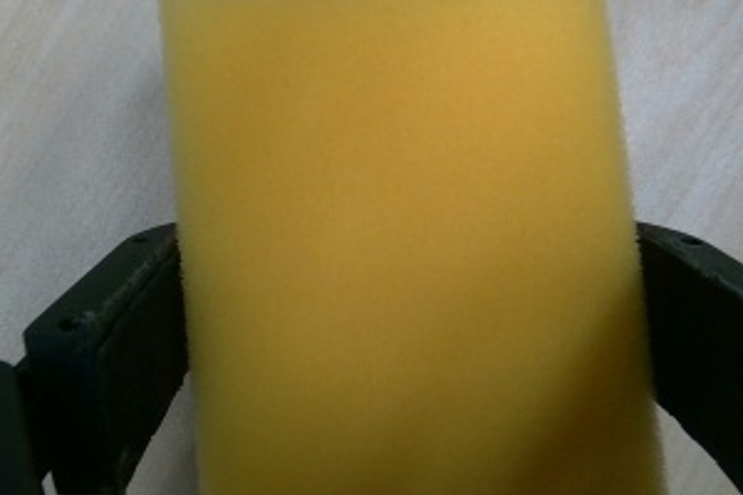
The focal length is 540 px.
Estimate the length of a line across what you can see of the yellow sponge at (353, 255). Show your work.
Real span ≈ 6.8 cm
Edges: (187, 269), (632, 232)
Span in the image = √((632 − 187)² + (269 − 232)²) = 447 px
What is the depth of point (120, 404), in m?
0.066
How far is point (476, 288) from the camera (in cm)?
7.5
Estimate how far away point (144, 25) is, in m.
0.112
